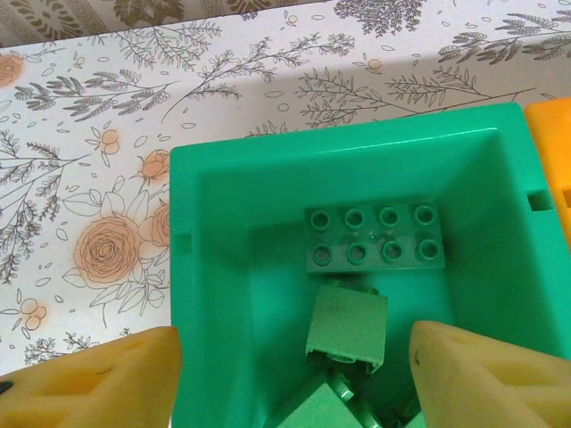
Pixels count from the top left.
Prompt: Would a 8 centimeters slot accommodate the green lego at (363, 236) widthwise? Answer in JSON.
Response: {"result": true}

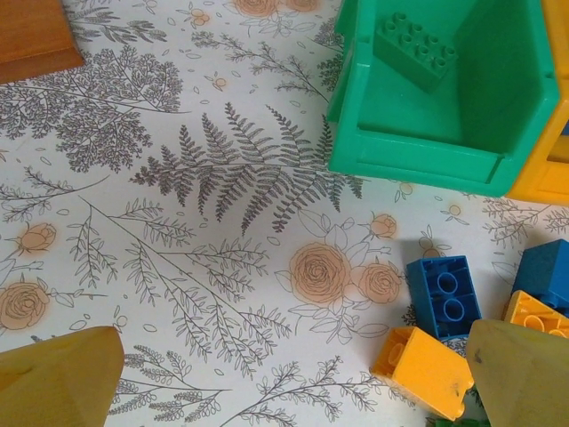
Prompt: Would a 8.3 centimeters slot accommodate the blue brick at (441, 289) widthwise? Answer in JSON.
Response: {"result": true}

